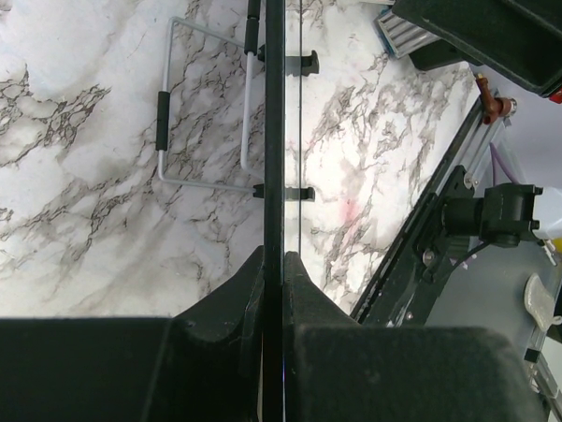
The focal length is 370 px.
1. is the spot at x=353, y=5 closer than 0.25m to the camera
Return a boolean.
False
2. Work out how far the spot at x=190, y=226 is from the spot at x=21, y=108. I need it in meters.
Around 0.16m.
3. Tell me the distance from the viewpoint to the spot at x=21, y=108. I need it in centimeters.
Around 28cm.
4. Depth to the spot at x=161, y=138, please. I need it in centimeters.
Around 33cm.
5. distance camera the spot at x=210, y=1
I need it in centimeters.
Around 37cm.
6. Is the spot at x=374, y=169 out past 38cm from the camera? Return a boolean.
True
